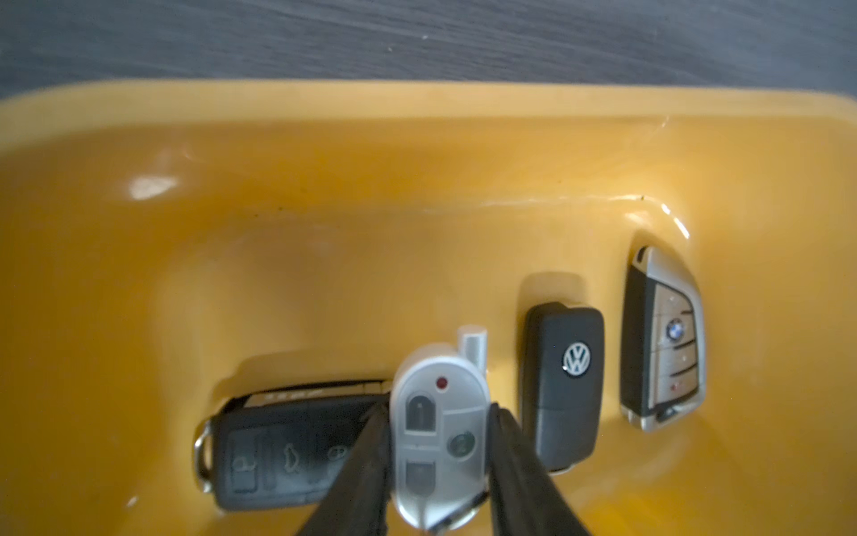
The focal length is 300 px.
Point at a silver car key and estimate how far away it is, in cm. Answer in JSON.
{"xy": [438, 397], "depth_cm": 8.3}
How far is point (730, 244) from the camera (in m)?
0.123
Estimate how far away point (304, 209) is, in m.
0.098
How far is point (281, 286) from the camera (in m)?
0.099
